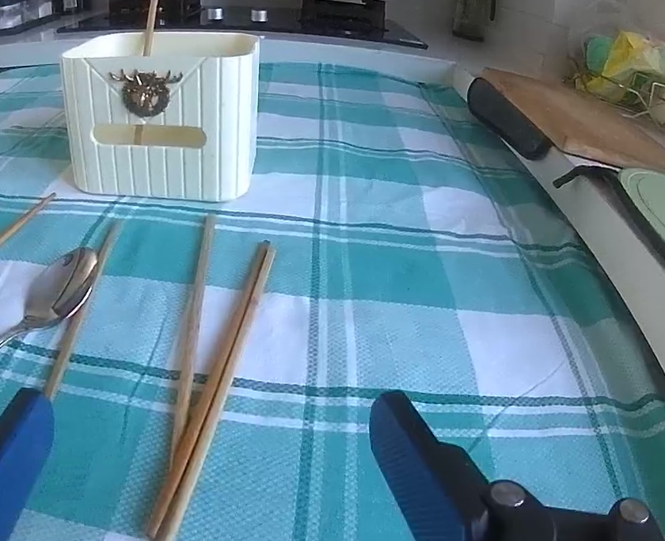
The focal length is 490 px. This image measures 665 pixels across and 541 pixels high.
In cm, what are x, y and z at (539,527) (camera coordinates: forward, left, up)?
(7.0, -3.8, -4.3)

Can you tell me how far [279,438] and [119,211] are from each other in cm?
24.1

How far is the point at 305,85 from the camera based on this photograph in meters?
0.73

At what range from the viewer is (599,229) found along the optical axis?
37.9cm

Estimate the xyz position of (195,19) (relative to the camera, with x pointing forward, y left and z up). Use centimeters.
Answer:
(90.6, 26.5, 53.5)

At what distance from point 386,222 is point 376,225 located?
1.1 centimetres

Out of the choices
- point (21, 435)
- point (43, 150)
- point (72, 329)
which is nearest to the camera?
point (21, 435)

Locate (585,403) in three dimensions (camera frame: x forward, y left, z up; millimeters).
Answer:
(266, -162, -80)

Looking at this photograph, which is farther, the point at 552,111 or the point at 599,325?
the point at 552,111

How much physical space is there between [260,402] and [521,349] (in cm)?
17.3

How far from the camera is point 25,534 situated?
15.1cm

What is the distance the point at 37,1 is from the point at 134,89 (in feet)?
3.07

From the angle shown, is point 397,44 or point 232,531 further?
point 397,44

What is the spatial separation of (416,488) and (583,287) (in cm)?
33.5

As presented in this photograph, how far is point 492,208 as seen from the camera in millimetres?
453

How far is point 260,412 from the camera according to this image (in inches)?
9.27

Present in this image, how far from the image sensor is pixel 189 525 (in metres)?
0.18

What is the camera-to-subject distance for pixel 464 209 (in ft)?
1.45

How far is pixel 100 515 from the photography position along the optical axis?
170mm

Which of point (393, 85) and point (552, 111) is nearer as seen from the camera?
point (552, 111)

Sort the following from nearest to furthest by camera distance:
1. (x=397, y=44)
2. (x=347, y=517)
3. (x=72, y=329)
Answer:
(x=347, y=517) < (x=72, y=329) < (x=397, y=44)

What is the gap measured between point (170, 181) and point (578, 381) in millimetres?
344

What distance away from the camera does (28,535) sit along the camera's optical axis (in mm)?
151
